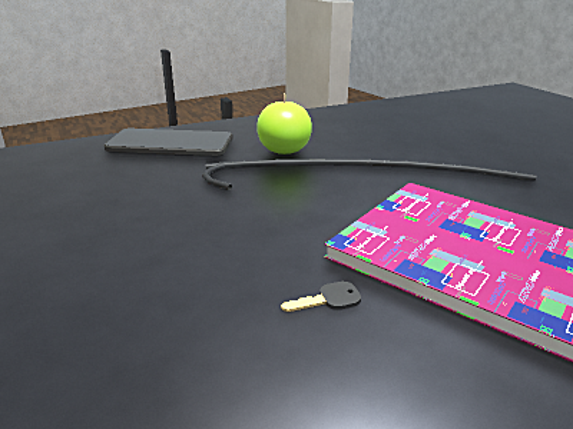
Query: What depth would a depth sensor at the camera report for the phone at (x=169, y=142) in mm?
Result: I'd estimate 578 millimetres.
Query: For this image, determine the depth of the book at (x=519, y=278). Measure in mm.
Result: Maybe 326 millimetres.
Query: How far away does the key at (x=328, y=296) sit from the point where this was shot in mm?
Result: Roughly 324 millimetres.
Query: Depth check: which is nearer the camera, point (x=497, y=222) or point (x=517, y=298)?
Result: Point (x=517, y=298) is nearer the lens.
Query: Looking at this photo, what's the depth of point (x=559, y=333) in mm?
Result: It's 277 millimetres away.
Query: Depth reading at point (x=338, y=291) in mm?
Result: Around 330 millimetres.
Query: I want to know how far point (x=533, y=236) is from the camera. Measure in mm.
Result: Depth: 375 millimetres.
